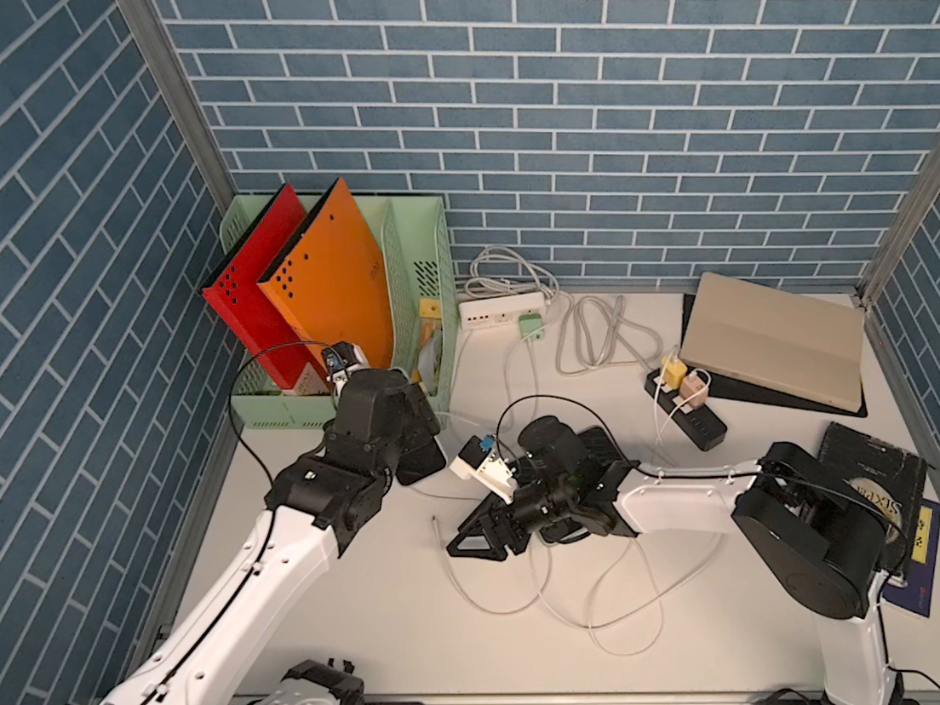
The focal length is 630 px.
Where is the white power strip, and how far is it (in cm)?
(495, 312), 114.9 cm
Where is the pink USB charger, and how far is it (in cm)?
(694, 388), 100.0 cm
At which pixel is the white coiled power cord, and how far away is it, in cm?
(589, 329), 117.9 cm
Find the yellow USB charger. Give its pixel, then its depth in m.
(673, 371), 1.024 m
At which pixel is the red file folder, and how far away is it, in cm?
(235, 295), 84.3 cm
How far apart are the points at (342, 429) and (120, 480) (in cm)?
44.8
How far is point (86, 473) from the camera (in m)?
0.763
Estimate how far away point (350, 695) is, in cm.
66.3
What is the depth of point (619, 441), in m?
1.017
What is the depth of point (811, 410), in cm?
107.3
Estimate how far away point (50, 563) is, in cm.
71.0
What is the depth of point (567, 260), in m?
1.220
